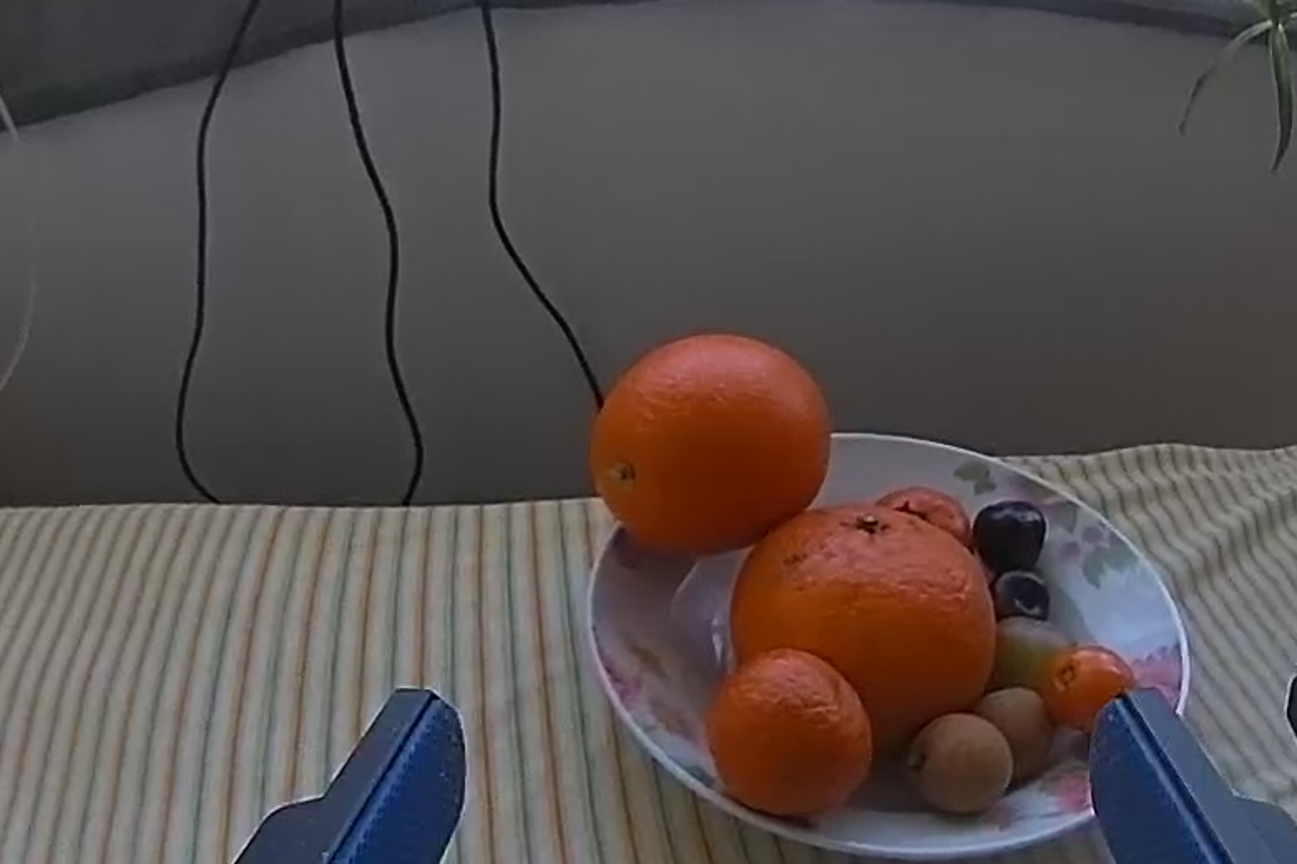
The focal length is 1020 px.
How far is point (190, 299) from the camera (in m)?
0.43
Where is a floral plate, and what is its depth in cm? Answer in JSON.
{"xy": [1140, 608], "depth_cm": 30.3}
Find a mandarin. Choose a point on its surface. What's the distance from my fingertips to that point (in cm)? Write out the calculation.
Where the fingertips would meet: pixel (776, 700), depth ≈ 13.1 cm
Mandarin: pixel (791, 733), depth ≈ 21.6 cm
Ahead = object depth - fingertip depth = 21.6 - 13.1 = 8.5 cm
Right of the fingertips ≈ 0.3 cm
Down from the fingertips ≈ 3.0 cm
Total distance = sqrt(ahead^2 + right^2 + down^2) = sqrt(8.5^2 + 0.3^2 + 3.0^2) = 9.0 cm
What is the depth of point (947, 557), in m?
0.27
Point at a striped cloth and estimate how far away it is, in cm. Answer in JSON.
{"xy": [135, 658], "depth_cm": 27.1}
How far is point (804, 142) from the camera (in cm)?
48.4
